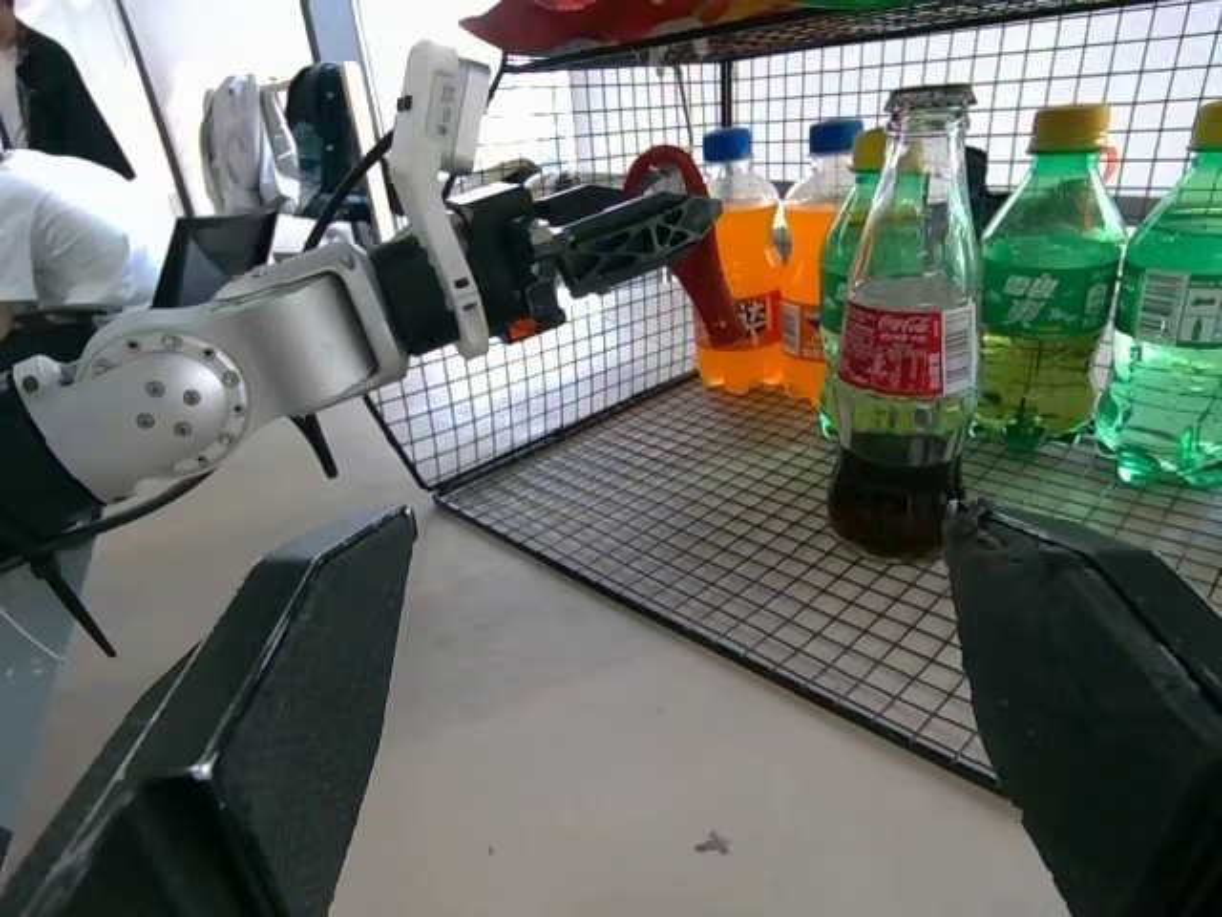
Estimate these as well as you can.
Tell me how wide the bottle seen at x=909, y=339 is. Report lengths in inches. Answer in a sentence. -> The bottle seen at x=909, y=339 measures 1.9 inches across.
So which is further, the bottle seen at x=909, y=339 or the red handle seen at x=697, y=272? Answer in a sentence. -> Depth comparison of the bottle seen at x=909, y=339 and the red handle seen at x=697, y=272: the farther is the red handle.
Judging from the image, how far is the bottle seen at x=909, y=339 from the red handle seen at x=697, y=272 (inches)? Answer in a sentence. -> The bottle seen at x=909, y=339 and the red handle seen at x=697, y=272 sit about 4.3 inches from each other.
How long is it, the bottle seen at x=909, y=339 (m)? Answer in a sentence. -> In real life, the bottle seen at x=909, y=339 is about 0.177 meters long.
